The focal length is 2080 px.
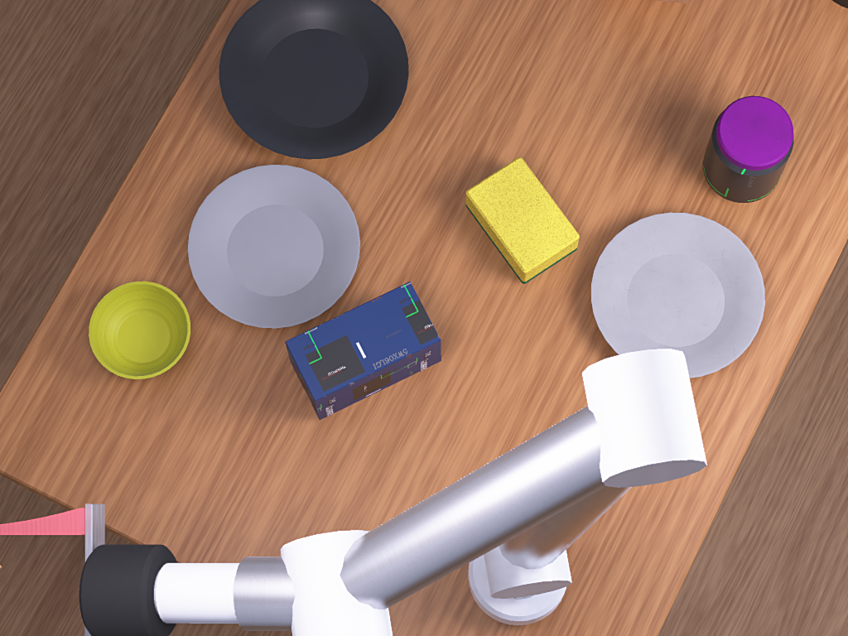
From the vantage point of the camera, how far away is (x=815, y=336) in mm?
2780

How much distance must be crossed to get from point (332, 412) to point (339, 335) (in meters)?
0.092

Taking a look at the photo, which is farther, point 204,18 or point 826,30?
point 204,18

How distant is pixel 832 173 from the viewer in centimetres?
209.4

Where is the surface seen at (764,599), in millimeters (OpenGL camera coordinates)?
(438, -363, -2681)

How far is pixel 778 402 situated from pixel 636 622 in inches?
33.47

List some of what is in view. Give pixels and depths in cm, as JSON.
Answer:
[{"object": "plate", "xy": [273, 246], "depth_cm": 207.4}, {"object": "sponge", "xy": [522, 220], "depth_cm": 204.2}]

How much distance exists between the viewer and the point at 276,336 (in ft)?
6.730

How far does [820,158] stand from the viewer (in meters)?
2.099

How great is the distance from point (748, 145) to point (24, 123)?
1239mm

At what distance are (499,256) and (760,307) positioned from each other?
0.261 metres

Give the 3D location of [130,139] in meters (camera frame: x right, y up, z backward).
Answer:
(-0.404, 0.246, -2.870)

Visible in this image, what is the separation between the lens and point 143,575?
1.537 m

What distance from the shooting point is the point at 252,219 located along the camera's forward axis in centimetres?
208.2

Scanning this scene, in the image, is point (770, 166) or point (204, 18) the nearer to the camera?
point (770, 166)

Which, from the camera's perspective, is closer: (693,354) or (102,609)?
(102,609)

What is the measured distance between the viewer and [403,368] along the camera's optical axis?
78.77 inches

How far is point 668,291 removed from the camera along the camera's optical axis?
2056 millimetres
